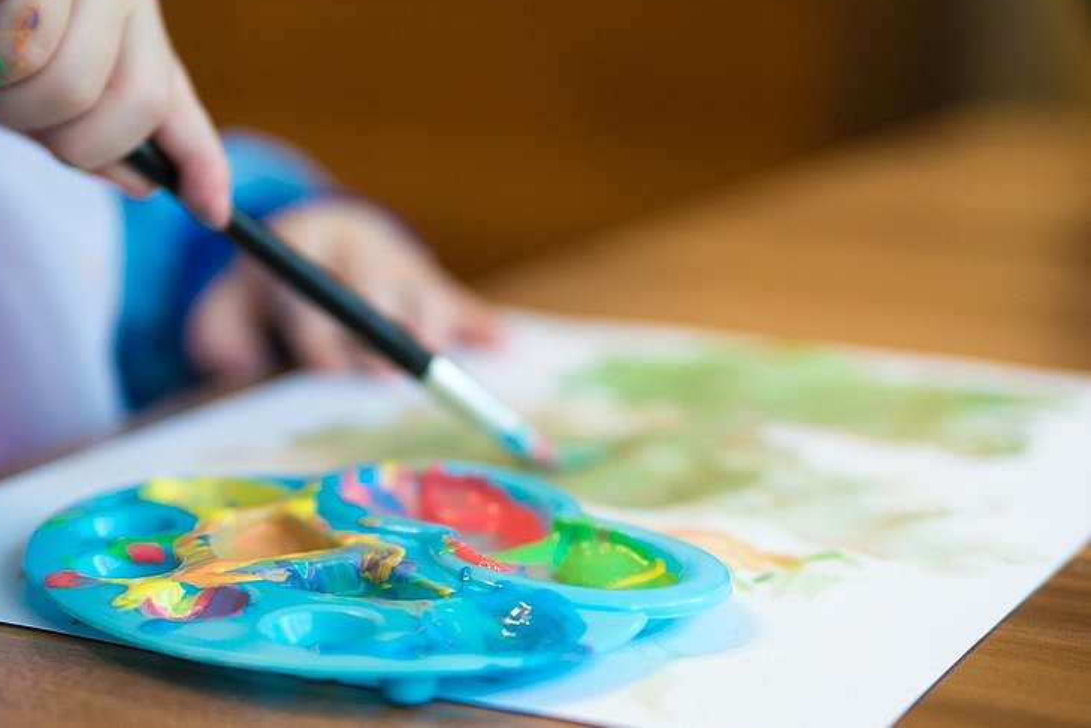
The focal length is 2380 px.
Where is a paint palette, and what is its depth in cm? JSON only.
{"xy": [366, 576], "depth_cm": 57.8}
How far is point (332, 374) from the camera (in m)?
0.850
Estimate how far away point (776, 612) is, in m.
0.595
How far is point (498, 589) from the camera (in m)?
0.565
